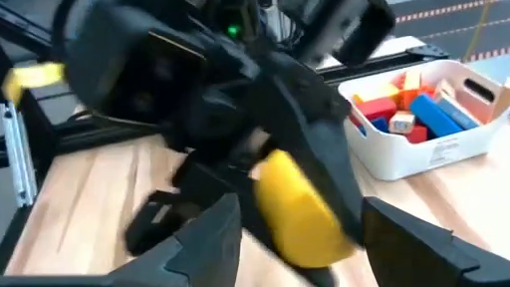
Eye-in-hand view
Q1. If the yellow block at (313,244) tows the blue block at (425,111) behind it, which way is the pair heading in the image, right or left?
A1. left

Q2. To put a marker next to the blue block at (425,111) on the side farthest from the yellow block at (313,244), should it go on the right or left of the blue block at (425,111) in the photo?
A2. right

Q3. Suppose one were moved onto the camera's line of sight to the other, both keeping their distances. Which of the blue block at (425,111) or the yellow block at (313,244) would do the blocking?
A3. the yellow block

